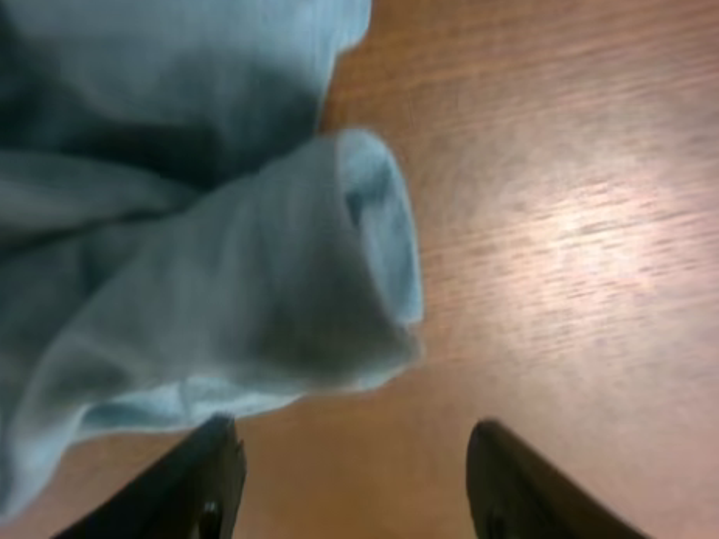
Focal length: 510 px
> How far forward along the gripper's axis does the cloth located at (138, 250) sit relative to the gripper's fingertips? Answer in a sentence.
In the pointing direction, the distance still to close between the jaws and the cloth is 2.7 centimetres.
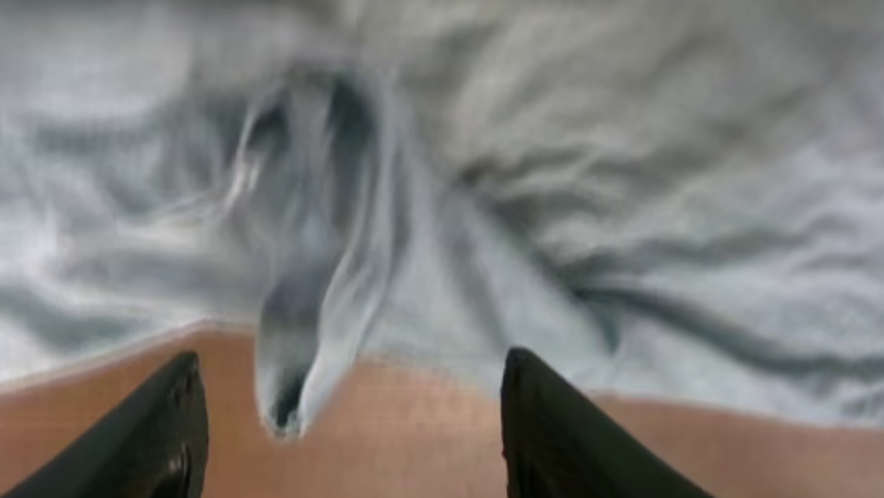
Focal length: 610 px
> How far forward along the gripper's axis does the cloth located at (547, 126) sit relative to the gripper's fingertips? Answer in a sentence.
In the pointing direction, the distance still to close between the jaws and the cloth is 8.2 centimetres.
